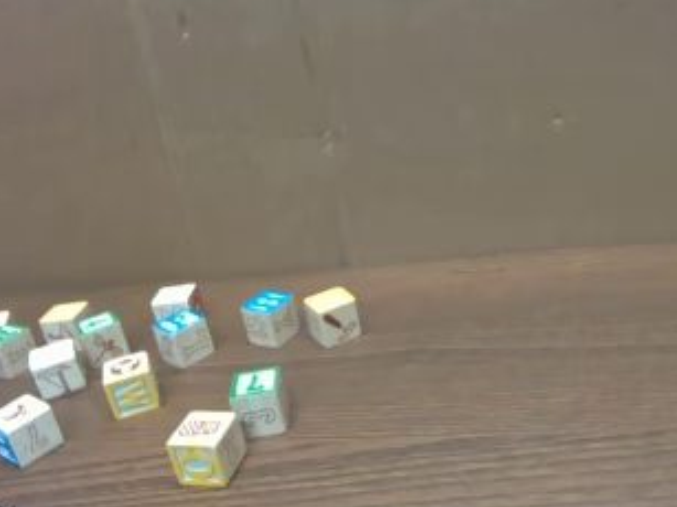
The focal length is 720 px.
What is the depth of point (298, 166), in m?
0.625
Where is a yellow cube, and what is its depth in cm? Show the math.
Pixel: (129, 378)
Edge pixels: (121, 358), (139, 412)
Size in the image = sqrt((139 - 121)^2 + (412 - 358)^2) = 57 px
Physical size ≈ 3.9 cm
Depth = focal length * physical size / size in the image = 720 * 3.9 / 57 = 49.3 cm
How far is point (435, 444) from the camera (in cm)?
40.8
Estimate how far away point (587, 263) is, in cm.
59.0
